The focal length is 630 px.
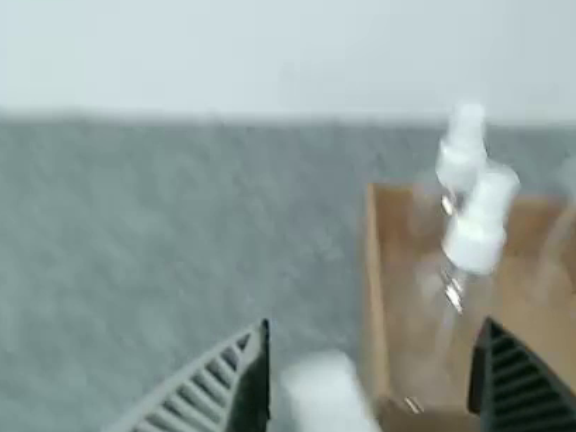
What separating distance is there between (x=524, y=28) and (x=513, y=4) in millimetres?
28

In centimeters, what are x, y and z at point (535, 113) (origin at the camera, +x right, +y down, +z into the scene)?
(25.0, -10.4, 62.8)

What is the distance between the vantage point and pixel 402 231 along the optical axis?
0.48m

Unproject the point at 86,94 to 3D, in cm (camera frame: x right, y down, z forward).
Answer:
(-19.2, -11.6, 63.8)

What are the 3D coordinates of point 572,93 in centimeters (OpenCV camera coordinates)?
(28.2, -12.2, 61.5)

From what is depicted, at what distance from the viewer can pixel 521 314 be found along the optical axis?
43.9cm

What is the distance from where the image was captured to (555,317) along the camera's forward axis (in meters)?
0.44

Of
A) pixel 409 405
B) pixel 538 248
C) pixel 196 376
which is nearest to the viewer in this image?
pixel 196 376

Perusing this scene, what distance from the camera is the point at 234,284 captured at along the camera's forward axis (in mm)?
451

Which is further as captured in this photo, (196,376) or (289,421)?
(289,421)

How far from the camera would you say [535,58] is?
23.30 inches

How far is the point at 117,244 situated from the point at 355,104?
27.5 cm

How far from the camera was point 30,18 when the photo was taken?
601mm

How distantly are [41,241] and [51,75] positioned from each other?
0.711 feet

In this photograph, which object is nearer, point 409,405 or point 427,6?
point 409,405

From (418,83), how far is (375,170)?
12.3cm

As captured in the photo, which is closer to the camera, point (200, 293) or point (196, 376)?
point (196, 376)

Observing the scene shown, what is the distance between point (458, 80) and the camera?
0.61 m

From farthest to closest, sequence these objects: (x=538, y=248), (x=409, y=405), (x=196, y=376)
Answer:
(x=538, y=248) → (x=409, y=405) → (x=196, y=376)

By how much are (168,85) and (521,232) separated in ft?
1.19

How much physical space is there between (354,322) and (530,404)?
33.5 cm

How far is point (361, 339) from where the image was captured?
16.07 inches

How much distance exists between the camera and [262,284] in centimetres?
45.1
